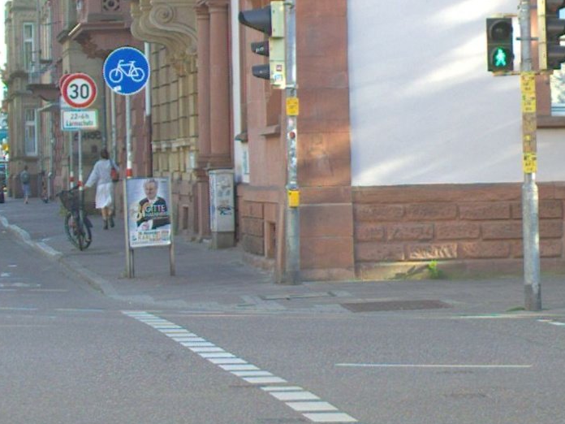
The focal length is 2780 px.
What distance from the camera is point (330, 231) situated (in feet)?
108

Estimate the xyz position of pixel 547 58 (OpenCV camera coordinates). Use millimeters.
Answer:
(2661, -1524, 27838)

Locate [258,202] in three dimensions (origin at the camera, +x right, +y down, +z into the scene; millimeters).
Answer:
(-374, -147, 44069)

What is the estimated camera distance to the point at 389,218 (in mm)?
32948

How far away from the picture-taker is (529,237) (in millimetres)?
33167

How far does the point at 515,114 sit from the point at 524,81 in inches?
15.8

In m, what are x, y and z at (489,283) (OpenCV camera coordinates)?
(2.37, 0.80, 31.75)

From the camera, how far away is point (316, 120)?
32.5 m

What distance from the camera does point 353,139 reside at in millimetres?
32826

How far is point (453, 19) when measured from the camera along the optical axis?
33.1 m

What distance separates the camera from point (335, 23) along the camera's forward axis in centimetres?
3283

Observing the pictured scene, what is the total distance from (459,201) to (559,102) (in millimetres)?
5265

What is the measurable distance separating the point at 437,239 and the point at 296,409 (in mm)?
16840

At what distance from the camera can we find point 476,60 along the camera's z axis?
33133 millimetres

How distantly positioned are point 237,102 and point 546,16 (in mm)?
12468

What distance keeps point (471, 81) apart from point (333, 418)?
1768 cm

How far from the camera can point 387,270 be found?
108ft

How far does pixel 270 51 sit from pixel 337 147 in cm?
574
